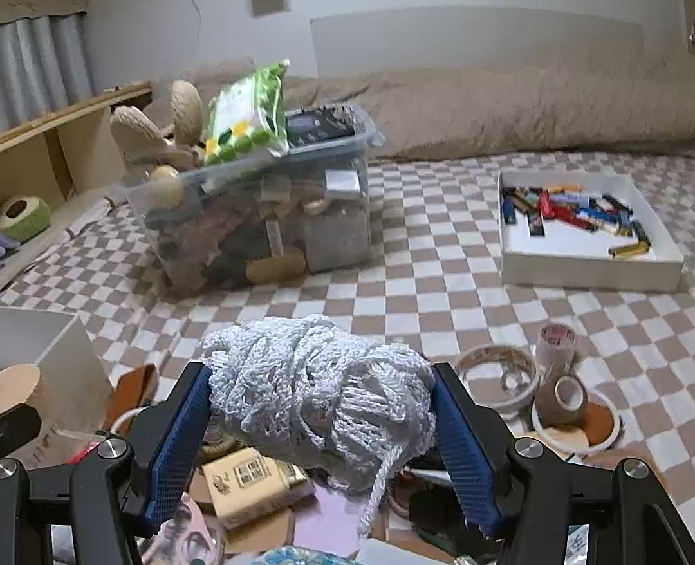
Now find how far the spot at (x=612, y=457) is from the spot at (x=589, y=390). (in centimetres) Answer in JSON.
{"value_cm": 8.4}

What's the depth to the spot at (x=60, y=453)? (in centimetres) Answer in JSON.
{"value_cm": 28.5}

Compared with the spot at (x=592, y=22), is the spot at (x=612, y=457) closer to the camera? Answer in JSON.
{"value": true}

So how far is the spot at (x=592, y=22) from the spot at (x=219, y=275)? (in centimetres) Answer in JSON.
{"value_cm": 135.9}

Looking at this photo, what's the depth of the spot at (x=629, y=89)? (in centimetres) Answer in JSON.
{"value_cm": 76.6}

